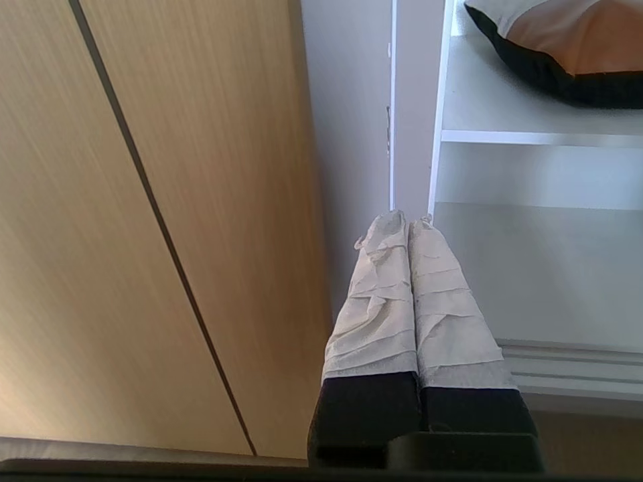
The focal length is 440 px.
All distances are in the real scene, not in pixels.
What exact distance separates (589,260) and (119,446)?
1.05 metres

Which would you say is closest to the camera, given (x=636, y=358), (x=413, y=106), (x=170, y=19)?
(x=170, y=19)

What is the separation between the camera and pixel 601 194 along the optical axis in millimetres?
1076

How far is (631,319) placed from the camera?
2.721 ft

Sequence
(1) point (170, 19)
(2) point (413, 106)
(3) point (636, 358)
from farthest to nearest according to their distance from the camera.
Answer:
(3) point (636, 358)
(2) point (413, 106)
(1) point (170, 19)

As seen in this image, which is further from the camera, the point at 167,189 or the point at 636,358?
the point at 636,358

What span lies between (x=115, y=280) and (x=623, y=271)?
1.00m

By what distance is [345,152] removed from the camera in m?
0.52

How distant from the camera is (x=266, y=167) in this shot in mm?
410

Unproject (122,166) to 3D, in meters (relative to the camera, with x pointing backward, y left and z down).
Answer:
(-0.434, 0.189, -0.071)

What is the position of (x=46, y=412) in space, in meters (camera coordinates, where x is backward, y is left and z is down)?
(-0.807, 0.485, 0.305)

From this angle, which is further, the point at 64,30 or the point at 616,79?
the point at 616,79

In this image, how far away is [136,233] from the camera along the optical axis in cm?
48.7

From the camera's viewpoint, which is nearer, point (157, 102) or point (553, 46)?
point (157, 102)

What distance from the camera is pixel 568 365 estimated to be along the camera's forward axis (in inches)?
31.00

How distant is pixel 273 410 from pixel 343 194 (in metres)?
0.38

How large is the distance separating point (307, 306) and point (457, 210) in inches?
27.79

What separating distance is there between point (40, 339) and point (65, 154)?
0.34 metres

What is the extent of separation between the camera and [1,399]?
2.613 ft

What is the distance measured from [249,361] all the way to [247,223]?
0.26 metres

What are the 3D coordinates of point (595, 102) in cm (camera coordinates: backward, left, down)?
(-60.1, -40.0, -20.3)

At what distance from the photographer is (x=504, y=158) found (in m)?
1.04

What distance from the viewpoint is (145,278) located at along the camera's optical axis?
532 millimetres
